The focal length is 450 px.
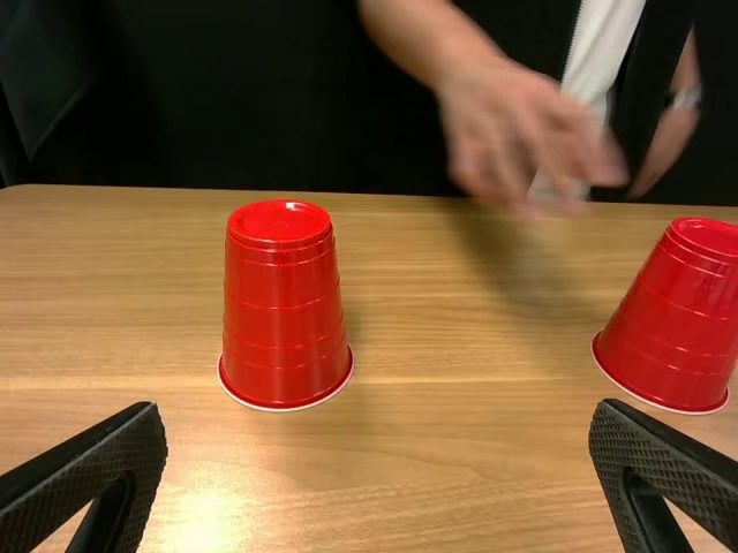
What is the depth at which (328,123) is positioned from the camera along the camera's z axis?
0.620 metres

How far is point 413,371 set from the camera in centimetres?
32.7

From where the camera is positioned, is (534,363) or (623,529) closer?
(623,529)

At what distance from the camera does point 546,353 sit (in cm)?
35.5

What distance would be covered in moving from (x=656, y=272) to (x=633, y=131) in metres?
0.438

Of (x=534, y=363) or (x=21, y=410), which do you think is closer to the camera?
(x=21, y=410)

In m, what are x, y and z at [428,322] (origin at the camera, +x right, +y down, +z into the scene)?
(0.046, 0.040, 0.379)

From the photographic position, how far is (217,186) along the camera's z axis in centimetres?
65.0

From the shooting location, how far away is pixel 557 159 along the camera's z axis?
0.300 metres

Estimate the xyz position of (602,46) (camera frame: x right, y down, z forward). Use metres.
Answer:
(0.299, -0.297, 0.581)

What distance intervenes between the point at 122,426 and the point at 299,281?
18.3 centimetres

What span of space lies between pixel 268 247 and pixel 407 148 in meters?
0.445

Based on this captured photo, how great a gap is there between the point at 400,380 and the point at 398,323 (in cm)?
6.7

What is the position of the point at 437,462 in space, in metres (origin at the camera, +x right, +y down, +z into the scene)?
(0.038, 0.110, 0.263)

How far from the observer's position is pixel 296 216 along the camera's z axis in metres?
0.272

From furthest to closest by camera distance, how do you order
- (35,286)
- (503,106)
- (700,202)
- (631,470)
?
(700,202)
(35,286)
(503,106)
(631,470)

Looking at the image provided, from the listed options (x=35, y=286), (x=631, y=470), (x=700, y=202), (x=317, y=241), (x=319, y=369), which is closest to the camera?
(x=631, y=470)

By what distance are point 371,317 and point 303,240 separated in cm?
14.7

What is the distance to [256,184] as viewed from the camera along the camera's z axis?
2.146ft

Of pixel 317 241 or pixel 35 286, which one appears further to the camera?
pixel 35 286

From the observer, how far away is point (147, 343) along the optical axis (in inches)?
13.07

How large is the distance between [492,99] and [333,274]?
17.5cm

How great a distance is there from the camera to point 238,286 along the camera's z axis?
26.0 centimetres
